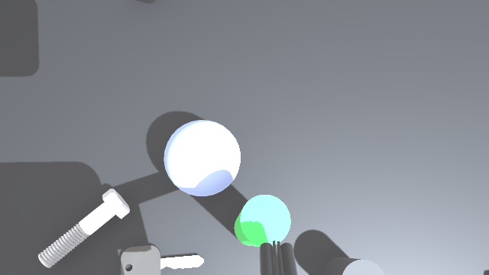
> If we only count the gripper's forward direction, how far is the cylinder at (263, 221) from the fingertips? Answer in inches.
0.7 inches along the approach axis.
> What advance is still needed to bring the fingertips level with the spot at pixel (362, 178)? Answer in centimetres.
9.8 centimetres from the fingertips.
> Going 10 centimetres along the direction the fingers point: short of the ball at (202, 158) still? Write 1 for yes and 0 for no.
0
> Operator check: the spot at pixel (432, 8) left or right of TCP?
Easy: right.
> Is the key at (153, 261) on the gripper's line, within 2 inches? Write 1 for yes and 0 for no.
0
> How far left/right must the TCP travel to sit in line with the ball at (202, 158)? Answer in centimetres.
Looks like 3.4 centimetres to the left.
